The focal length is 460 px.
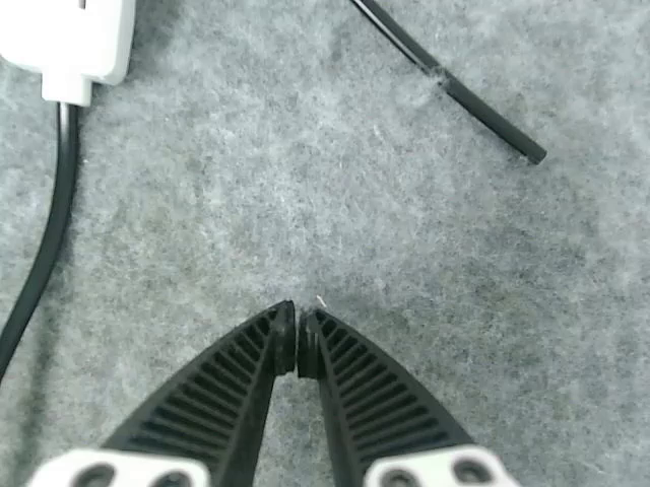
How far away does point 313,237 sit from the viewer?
0.138m

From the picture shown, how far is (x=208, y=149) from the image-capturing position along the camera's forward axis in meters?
0.136

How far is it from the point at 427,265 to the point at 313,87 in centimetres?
6.5

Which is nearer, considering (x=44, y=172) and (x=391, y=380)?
(x=391, y=380)

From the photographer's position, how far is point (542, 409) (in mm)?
144

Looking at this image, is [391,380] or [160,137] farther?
[160,137]

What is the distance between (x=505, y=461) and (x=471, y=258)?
6.3cm

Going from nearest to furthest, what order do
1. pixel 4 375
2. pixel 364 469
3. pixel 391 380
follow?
pixel 364 469
pixel 391 380
pixel 4 375

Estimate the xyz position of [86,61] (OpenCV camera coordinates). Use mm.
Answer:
(-70, -51, 129)

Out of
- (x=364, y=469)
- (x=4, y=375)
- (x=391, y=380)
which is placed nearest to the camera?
(x=364, y=469)

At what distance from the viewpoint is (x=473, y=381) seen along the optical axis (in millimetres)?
141

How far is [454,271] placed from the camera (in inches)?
5.64

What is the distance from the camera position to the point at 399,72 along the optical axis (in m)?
0.146

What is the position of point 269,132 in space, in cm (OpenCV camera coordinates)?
(-2.0, -3.4, 13.9)

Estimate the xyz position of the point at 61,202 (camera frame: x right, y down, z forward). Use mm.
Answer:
(-76, -12, 128)

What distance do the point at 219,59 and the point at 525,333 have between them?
12.7 cm

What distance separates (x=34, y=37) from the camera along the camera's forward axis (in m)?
0.128

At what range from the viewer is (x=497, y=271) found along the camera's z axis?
0.145 meters

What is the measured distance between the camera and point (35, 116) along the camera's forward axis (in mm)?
130

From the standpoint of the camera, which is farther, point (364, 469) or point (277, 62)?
point (277, 62)

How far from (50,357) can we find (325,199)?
0.088m

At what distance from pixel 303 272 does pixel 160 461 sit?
0.072 meters

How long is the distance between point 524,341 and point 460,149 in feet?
0.210
